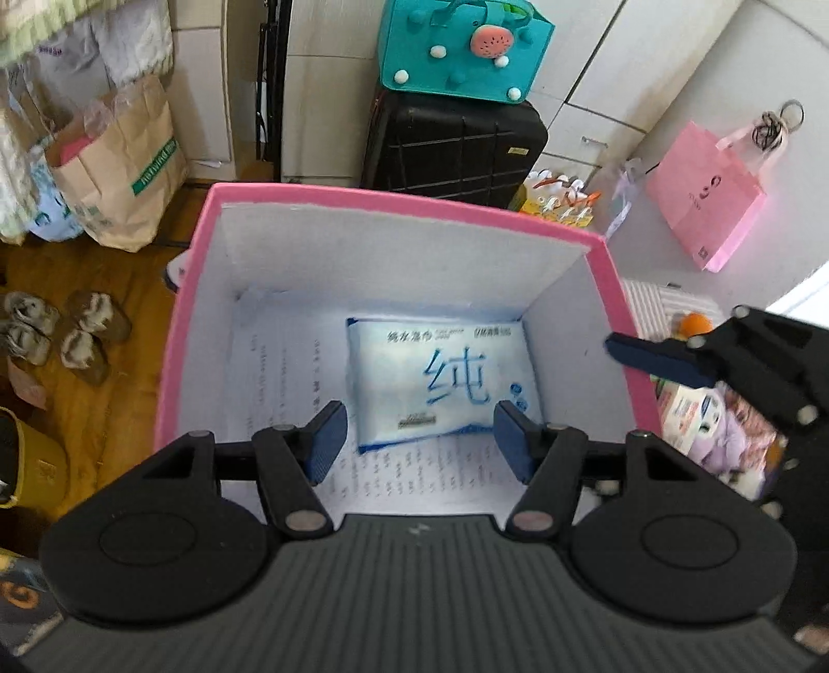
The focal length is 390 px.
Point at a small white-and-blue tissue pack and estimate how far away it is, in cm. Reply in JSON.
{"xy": [421, 379], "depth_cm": 23.9}
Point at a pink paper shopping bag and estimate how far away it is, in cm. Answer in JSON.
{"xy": [709, 197], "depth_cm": 70.0}
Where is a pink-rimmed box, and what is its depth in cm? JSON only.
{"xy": [361, 251], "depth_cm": 19.8}
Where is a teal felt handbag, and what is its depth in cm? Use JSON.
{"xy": [482, 50], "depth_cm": 53.3}
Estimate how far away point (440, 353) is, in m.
0.25
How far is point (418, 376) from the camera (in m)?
0.24
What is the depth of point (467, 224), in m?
0.19
